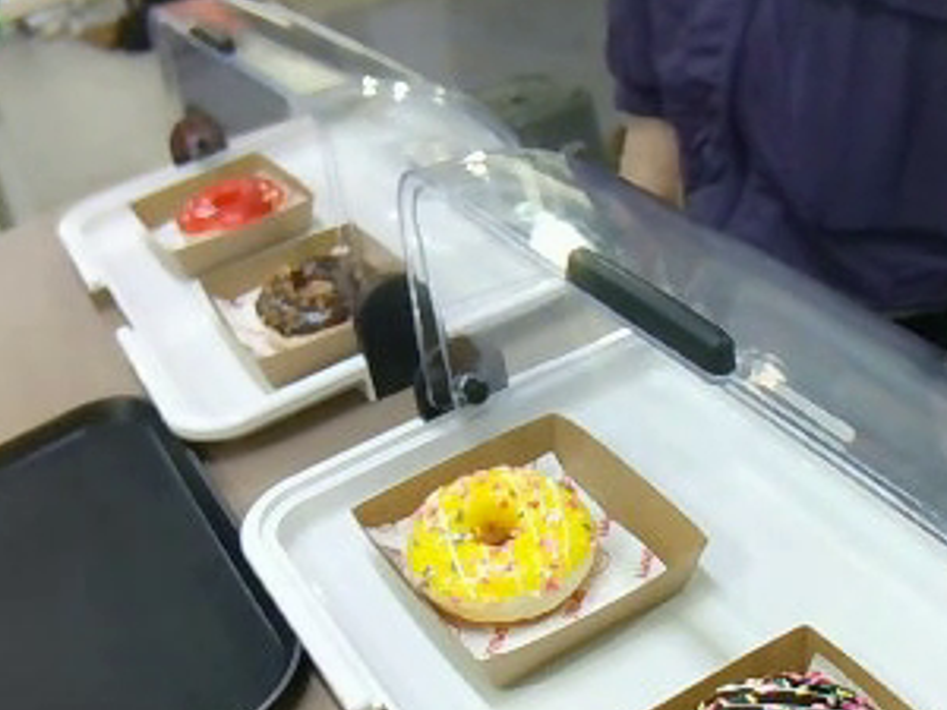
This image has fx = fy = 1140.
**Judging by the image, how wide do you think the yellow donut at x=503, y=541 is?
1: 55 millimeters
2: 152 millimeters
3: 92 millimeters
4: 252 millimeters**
3

